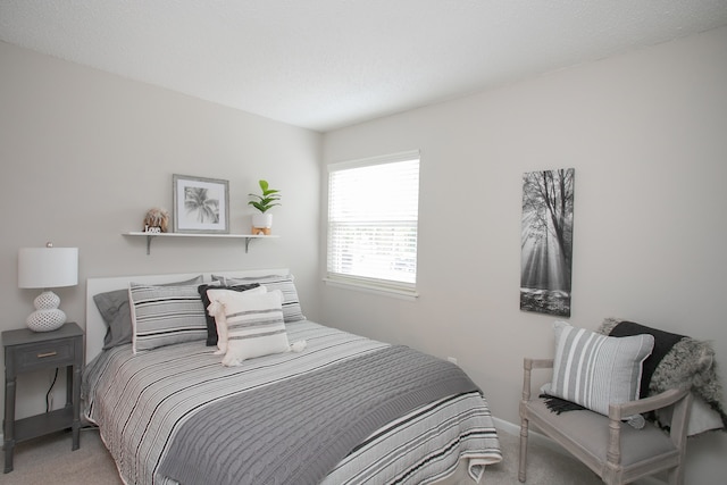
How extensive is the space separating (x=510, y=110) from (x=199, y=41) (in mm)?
2114

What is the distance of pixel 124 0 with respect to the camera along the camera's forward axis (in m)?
1.82

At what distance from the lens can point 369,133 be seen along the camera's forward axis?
3.65 metres

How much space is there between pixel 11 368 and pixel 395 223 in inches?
110

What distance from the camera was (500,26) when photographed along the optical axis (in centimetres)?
197

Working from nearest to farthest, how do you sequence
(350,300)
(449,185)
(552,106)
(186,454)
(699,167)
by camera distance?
(186,454) < (699,167) < (552,106) < (449,185) < (350,300)

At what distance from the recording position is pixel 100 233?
2.69m

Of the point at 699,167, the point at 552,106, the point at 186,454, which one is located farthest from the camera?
the point at 552,106

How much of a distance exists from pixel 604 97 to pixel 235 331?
2702 mm

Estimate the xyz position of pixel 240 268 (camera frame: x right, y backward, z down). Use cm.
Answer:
(-116, -350, 25)

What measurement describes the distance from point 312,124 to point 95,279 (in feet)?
7.66

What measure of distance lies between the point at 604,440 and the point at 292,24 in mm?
2598

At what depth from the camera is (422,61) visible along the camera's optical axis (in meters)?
2.39

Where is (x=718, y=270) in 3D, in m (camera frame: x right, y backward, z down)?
(1.85, -1.94, 0.15)

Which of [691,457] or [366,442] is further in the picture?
[691,457]

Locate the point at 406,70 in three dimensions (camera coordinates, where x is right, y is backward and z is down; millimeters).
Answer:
(289, -2525, -1165)

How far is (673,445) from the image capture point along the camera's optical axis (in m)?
1.77

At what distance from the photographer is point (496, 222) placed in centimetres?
277

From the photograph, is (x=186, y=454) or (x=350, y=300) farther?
(x=350, y=300)

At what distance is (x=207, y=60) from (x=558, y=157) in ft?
7.92

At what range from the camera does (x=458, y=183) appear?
2996 millimetres

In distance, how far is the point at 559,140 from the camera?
249cm

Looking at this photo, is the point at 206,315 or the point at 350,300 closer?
the point at 206,315
